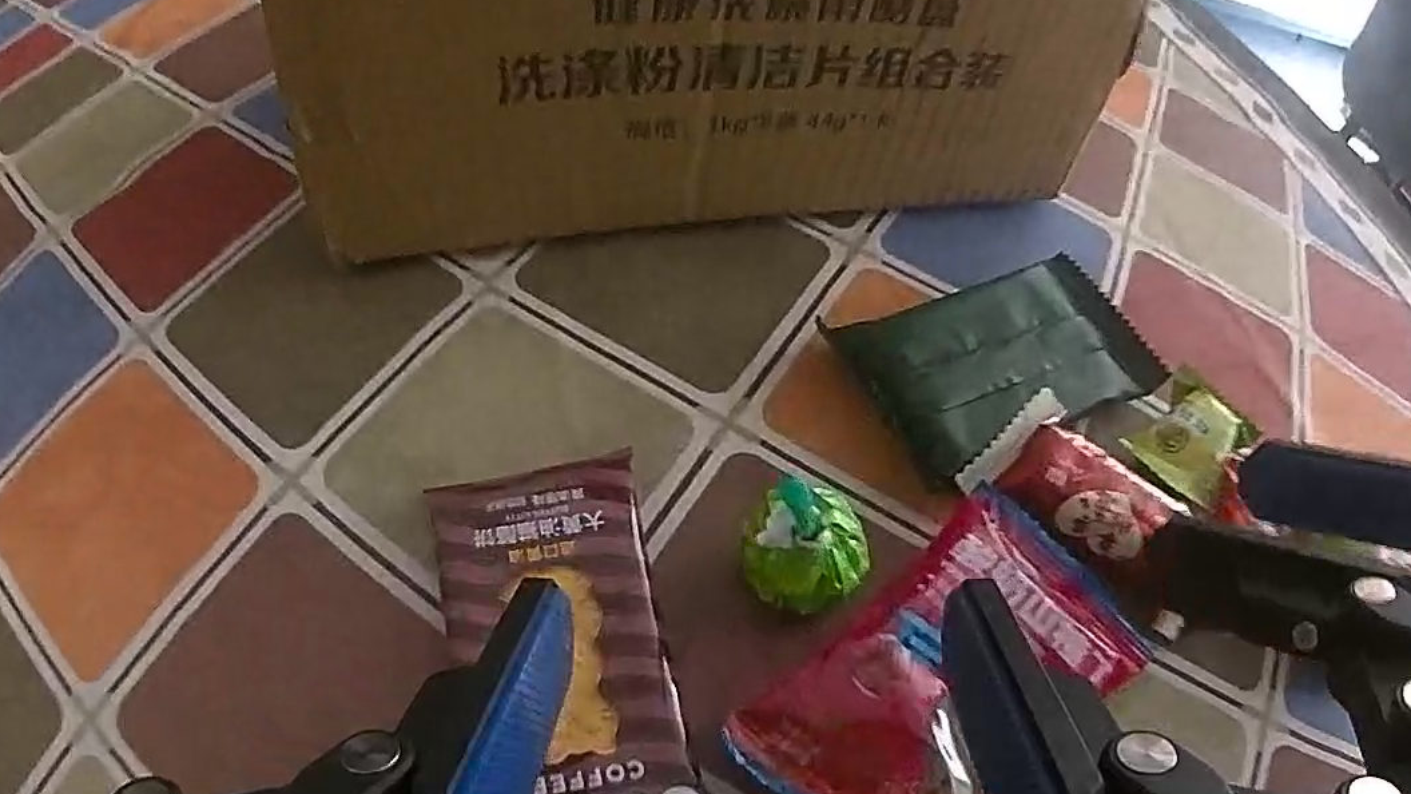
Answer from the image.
To remove the dark green packet at (x=949, y=366) from the shot by discarding one half, right or left, which half goes?
Right
With columns numbered from the left edge, is the column shift that would bring the dark green packet at (x=949, y=366) to the centre positive or negative?
Negative
Compared with the green foil lollipop, does the dark green packet at (x=949, y=366) have more room between it and the photo's top edge?
No
